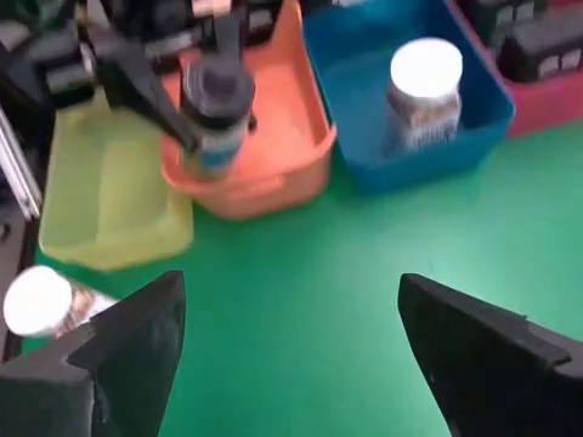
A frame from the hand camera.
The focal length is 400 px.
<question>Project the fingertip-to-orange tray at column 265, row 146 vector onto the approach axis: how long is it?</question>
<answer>31.3 centimetres from the fingertips.</answer>
